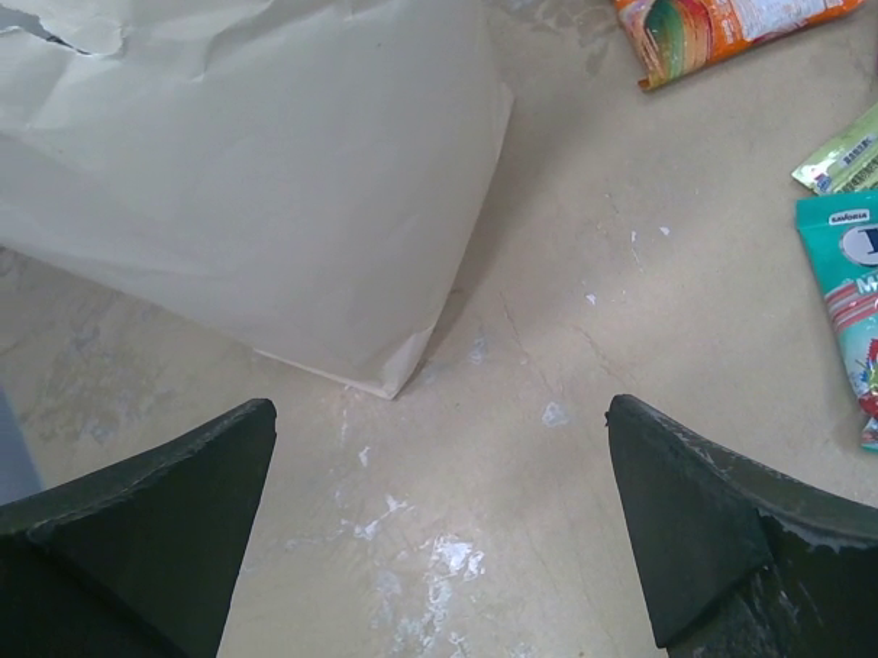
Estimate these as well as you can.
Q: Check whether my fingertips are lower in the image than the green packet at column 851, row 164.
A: yes
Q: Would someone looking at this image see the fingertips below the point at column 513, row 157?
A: yes
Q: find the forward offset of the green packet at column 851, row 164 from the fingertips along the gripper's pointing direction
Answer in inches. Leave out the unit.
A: 9.6
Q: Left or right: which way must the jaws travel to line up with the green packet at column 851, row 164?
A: right
